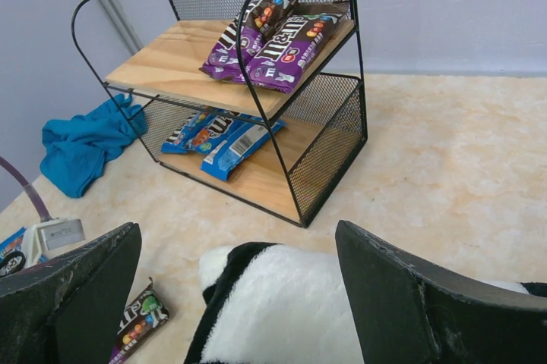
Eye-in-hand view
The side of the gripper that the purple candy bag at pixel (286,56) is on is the right.
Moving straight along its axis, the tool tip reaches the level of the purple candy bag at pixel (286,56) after 7.5 inches.
